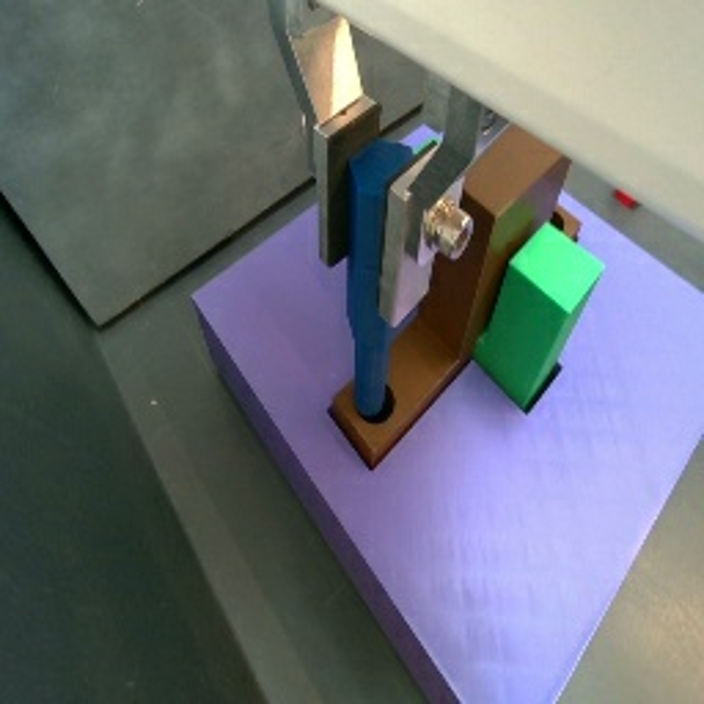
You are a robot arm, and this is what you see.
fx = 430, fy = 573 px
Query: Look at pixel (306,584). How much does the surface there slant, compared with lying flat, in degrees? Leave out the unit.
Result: 0
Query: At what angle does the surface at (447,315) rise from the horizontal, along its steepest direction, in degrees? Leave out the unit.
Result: 90
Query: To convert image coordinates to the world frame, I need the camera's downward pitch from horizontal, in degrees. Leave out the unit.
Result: 53
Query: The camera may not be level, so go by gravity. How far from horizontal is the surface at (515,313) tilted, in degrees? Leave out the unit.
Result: 88
